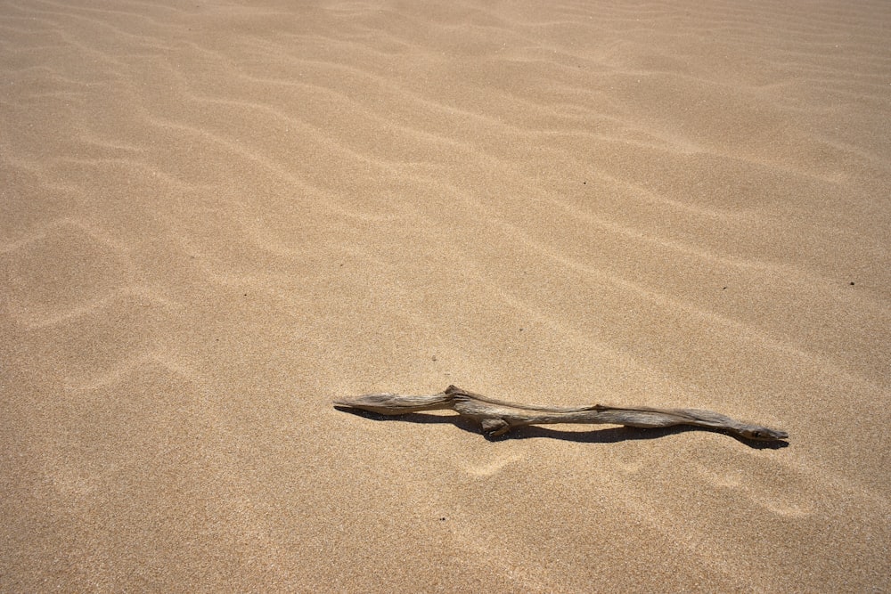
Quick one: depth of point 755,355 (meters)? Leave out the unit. 0.774
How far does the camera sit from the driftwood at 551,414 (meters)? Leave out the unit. 0.705
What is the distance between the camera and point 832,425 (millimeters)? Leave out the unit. 700
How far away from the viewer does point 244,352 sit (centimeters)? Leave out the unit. 79.4
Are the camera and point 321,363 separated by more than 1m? No
